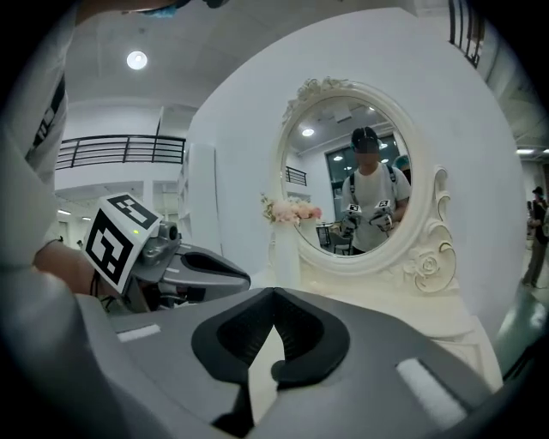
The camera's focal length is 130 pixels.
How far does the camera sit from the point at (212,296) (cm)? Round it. 12
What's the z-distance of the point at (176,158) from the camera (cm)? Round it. 276
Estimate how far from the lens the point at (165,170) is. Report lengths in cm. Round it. 248
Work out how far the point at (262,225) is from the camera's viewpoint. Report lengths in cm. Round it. 67
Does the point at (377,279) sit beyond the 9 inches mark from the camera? Yes
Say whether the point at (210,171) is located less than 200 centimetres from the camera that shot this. Yes
